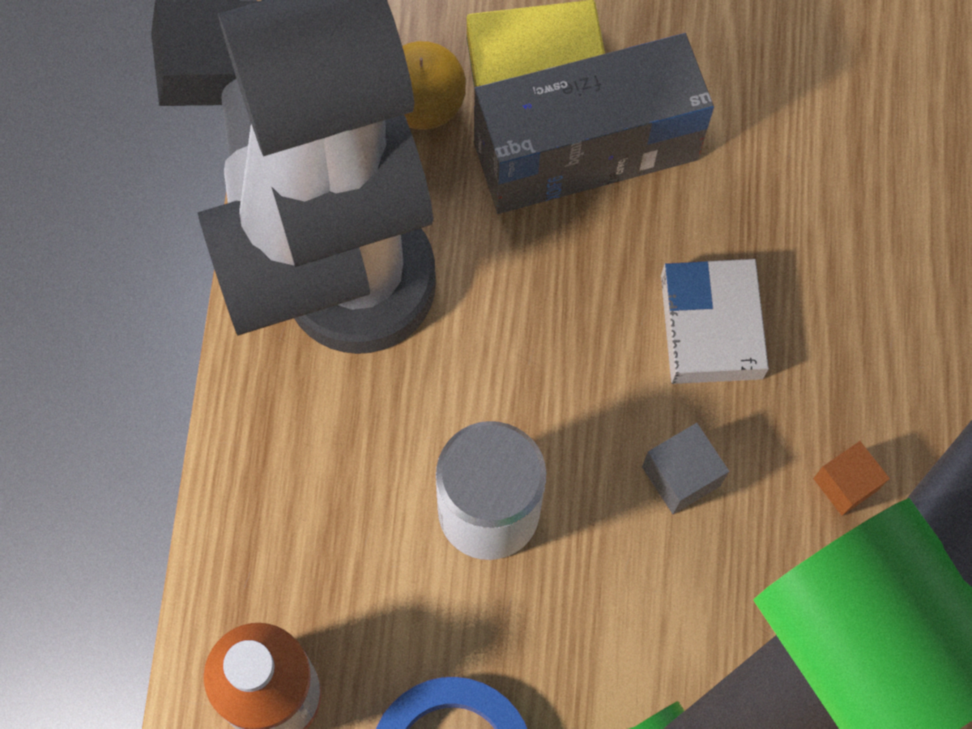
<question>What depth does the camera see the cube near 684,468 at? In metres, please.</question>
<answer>Approximately 1.17 m</answer>
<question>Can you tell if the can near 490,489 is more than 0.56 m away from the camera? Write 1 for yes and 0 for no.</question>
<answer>1</answer>
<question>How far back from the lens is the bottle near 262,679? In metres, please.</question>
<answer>Approximately 1.01 m</answer>
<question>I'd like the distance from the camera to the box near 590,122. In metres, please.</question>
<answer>Approximately 1.20 m</answer>
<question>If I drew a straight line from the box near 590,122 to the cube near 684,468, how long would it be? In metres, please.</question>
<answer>Approximately 0.26 m</answer>
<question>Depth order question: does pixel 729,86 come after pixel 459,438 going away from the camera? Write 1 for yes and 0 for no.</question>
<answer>1</answer>
